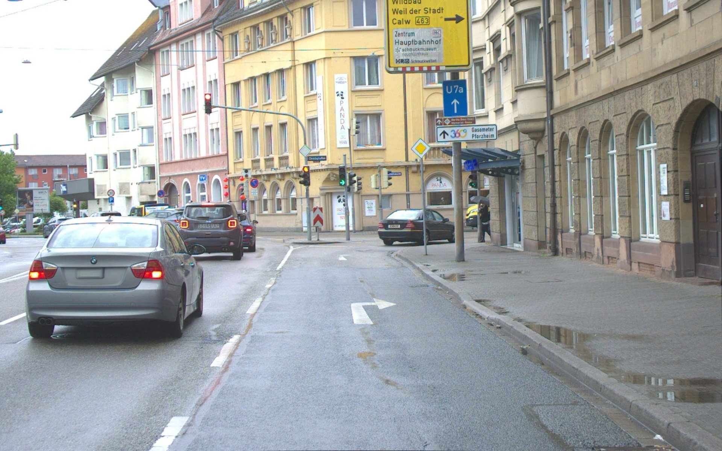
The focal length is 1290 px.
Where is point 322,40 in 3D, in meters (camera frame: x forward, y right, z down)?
(73.65, -2.08, -10.27)

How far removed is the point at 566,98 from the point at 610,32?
4897 millimetres

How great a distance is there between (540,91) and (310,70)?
144 ft

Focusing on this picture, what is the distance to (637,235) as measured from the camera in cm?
2431

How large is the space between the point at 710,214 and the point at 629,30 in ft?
17.1

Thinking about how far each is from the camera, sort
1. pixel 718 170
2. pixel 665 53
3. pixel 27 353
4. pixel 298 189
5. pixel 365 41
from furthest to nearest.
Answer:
pixel 298 189
pixel 365 41
pixel 665 53
pixel 718 170
pixel 27 353

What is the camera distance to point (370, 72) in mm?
72312

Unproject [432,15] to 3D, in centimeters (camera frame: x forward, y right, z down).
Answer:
(3084, 177, -487)

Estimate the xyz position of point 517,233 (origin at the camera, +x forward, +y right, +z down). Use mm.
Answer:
(41459, 5110, 418)

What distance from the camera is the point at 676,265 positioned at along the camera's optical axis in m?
21.6

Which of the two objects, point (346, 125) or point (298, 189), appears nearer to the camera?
point (346, 125)

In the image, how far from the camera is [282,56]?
7858 cm

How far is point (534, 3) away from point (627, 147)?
26.0ft

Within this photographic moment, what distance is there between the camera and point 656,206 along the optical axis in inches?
937

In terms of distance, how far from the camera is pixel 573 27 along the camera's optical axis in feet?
101

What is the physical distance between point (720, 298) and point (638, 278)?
4935mm

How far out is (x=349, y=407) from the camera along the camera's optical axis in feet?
32.2

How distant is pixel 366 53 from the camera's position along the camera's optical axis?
7196 cm

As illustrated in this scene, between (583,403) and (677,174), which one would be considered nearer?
(583,403)

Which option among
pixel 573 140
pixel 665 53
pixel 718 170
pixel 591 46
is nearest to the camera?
pixel 718 170

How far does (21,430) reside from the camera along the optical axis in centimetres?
876

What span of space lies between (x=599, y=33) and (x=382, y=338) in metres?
15.5

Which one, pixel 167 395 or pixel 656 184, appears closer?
pixel 167 395
